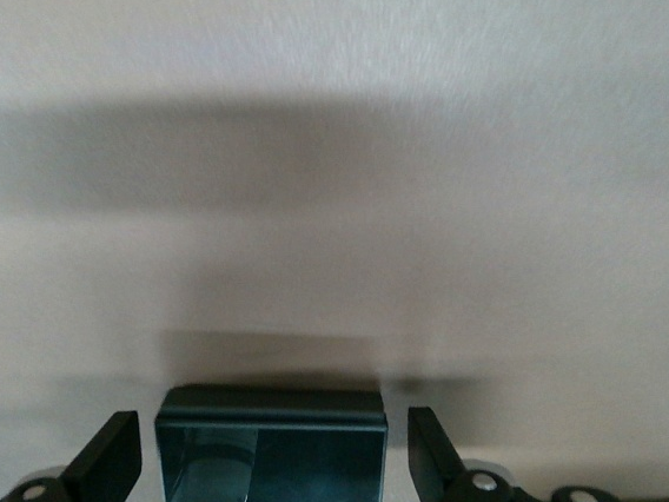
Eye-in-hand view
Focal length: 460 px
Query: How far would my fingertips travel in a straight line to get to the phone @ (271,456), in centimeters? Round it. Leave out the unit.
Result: 3
